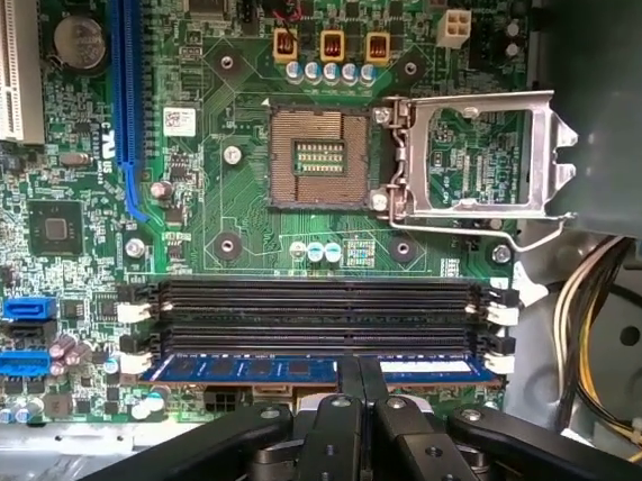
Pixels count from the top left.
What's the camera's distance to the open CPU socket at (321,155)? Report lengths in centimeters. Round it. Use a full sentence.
Measured from the camera, the open CPU socket at (321,155) is 18 cm away.
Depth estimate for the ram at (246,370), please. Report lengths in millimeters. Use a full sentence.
The z-distance from the camera to the ram at (246,370) is 174 mm.
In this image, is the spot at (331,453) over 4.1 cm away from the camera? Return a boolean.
True
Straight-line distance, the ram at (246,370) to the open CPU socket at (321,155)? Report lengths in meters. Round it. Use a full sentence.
The straight-line distance between the ram at (246,370) and the open CPU socket at (321,155) is 0.09 m.
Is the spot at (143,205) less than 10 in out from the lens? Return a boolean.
True
